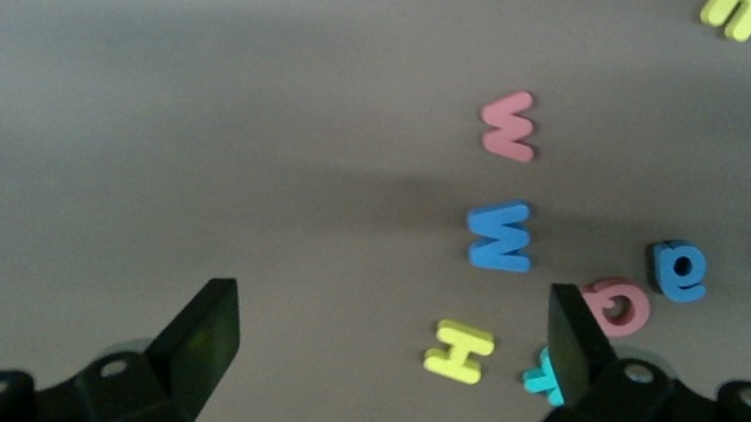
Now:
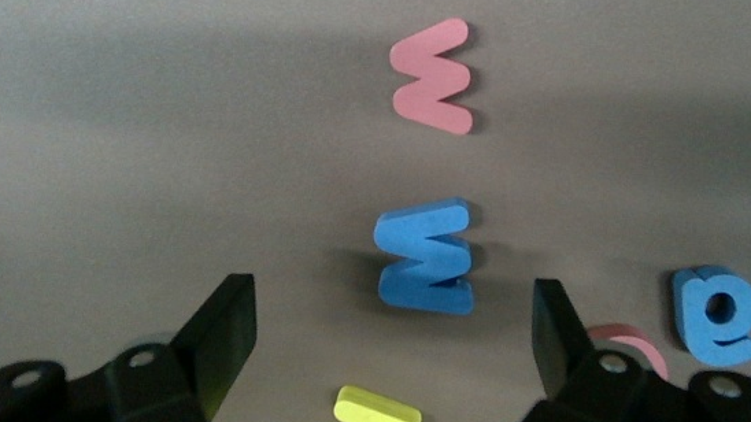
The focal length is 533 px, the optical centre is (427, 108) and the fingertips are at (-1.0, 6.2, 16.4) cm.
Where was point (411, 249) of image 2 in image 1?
[491, 232]
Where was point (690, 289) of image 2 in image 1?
[664, 254]
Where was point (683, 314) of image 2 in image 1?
[659, 269]
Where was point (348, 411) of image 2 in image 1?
[447, 334]
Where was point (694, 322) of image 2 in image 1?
[666, 275]
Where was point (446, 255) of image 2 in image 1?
[513, 235]
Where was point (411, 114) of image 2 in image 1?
[494, 149]
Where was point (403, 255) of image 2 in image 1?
[485, 235]
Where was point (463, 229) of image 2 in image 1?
[525, 219]
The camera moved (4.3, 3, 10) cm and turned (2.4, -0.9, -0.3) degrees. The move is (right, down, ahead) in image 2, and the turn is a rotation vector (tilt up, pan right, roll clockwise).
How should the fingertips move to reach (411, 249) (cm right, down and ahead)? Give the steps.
Same point in image 1: (491, 232)
Lens distortion: small
Corrected for the turn = (491, 232) rotated by (-2.4, 0.9, 0.3) degrees = (500, 256)
Shift in x = 500 - 411 = 89 px
Pixels from centre = 500 - 427 = 73 px
Depth = (focal length · move right - pixels from centre · move ahead) / shift = (533 · 4.3 - 73 · 10) / 89 = (2291.9 - 730) / 89 = 1561.9 / 89 = 17.5 cm
Right of the camera = (x - centre x) · depth / focal length = (411 - 427) · 17.5 / 533 = -0.5 cm
Down from the camera = (y - centre y) · depth / focal length = (249 - 108) · 17.5 / 533 = 4.6 cm
From the fingertips = (right, down, depth) - fingertips = (-0.5, 4.6, 17.5) - (-1.0, 6.2, 16.4) = (0.5, -1.6, 1.1) cm
Is that point where the fingertips would close? maybe
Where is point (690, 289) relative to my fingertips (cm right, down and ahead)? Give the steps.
Same point in image 1: (664, 254)
Lens distortion: small, but there's too little parallax to triangulate reliably
Estimated depth ≈ 17.1 cm
Right of the camera = (x - centre x) · depth / focal length = (690 - 427) · 17.1 / 533 = 8.4 cm
Down from the camera = (y - centre y) · depth / focal length = (289 - 108) · 17.1 / 533 = 5.8 cm
From the fingertips = (right, down, depth) - fingertips = (8.4, 5.8, 17.1) - (-1.0, 6.2, 16.4) = (9.4, -0.4, 0.7) cm
Is that point where the fingertips would close? no
